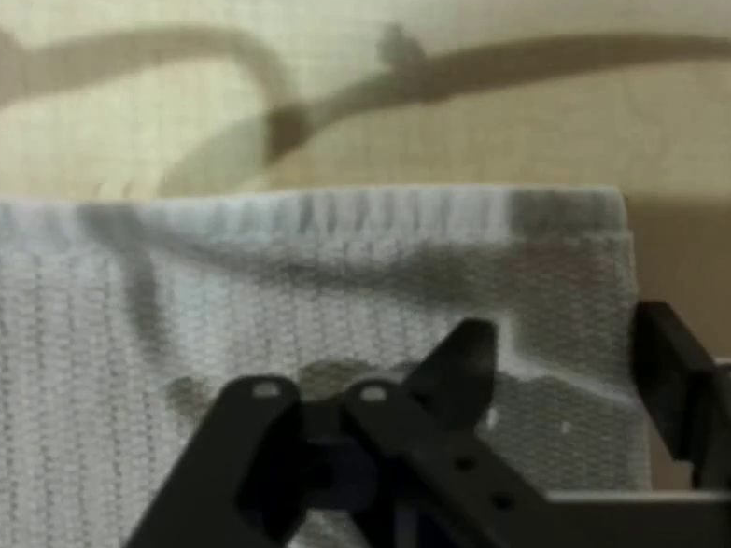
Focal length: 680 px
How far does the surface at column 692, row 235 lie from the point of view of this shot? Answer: about 7.1 inches
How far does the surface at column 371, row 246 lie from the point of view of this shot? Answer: about 6.1 inches
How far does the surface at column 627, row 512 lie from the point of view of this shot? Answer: about 3.6 inches
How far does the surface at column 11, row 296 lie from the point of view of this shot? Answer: about 5.8 inches
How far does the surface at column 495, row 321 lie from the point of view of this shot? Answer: about 6.3 inches
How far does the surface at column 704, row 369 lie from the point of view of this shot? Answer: about 5.0 inches
